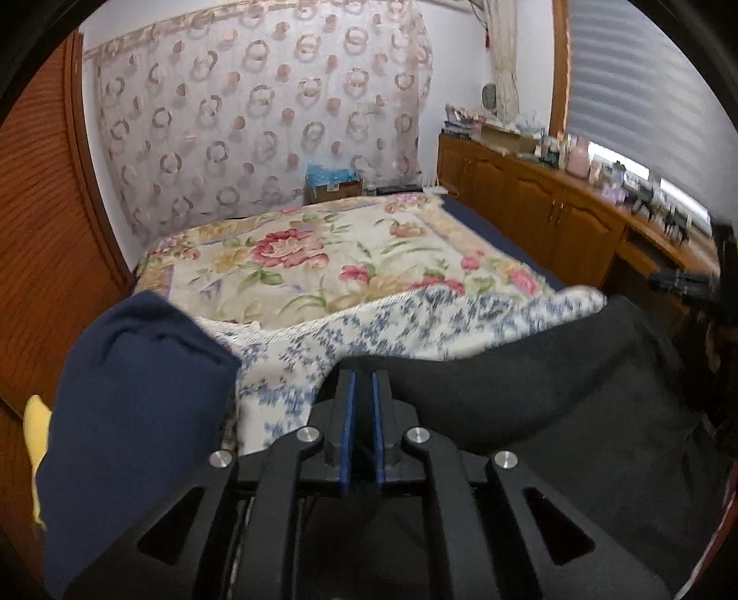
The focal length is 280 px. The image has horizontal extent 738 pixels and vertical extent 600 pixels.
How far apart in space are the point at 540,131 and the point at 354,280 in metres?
1.61

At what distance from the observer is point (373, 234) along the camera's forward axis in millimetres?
1030

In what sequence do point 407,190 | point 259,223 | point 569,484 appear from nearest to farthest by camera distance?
1. point 569,484
2. point 259,223
3. point 407,190

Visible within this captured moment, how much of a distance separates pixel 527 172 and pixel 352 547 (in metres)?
1.67

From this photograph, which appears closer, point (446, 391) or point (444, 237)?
point (446, 391)

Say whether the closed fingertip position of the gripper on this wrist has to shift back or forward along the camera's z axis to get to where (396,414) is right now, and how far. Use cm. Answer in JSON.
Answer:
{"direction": "back", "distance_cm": 4.2}

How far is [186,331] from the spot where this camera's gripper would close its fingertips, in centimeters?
14.4

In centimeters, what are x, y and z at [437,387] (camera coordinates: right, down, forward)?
(4.0, 4.5, 15.3)

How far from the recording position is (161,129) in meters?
1.11

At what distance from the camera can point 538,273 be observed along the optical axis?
853 millimetres

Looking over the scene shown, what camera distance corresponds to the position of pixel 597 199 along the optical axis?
0.90 metres

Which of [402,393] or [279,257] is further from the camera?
[279,257]

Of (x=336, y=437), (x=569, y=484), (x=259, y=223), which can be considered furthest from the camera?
(x=259, y=223)

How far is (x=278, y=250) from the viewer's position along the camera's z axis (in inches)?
37.73

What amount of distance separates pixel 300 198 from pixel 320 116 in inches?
22.90

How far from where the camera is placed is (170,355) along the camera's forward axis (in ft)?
0.50

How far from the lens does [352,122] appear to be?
1.57 metres

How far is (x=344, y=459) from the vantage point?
6.9cm

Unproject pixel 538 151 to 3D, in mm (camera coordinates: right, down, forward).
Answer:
(1032, -932, 1289)

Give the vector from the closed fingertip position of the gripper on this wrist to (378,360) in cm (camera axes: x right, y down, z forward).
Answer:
(0.7, -0.6, 2.1)

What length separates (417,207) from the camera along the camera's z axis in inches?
48.19

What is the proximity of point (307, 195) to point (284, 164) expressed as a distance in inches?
10.32

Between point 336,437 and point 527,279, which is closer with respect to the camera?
point 336,437

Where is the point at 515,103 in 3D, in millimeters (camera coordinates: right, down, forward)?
(1033, -1409, 1385)

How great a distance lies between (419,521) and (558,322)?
29.4cm

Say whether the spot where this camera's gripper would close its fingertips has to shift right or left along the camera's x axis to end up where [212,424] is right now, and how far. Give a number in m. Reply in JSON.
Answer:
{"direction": "left", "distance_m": 0.096}

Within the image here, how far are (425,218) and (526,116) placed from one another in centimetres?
128.3
